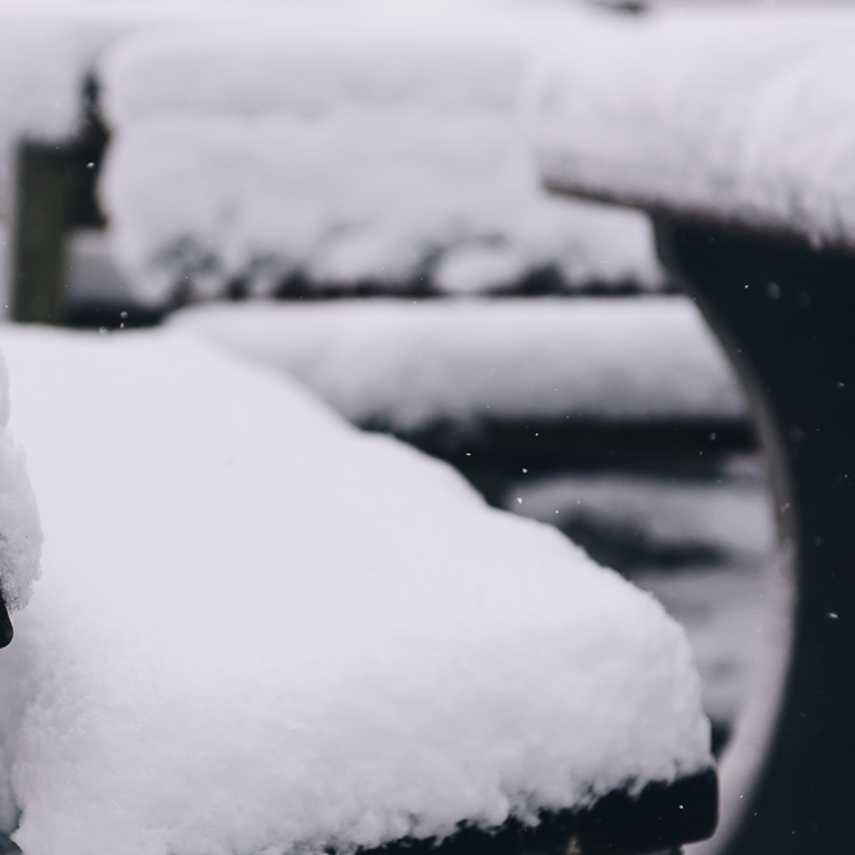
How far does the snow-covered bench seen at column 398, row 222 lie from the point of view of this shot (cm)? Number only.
327.8

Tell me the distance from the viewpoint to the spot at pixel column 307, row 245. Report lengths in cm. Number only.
322.8

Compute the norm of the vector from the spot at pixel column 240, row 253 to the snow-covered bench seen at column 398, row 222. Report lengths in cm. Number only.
25.6

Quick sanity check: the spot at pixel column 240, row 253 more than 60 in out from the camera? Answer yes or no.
Yes.

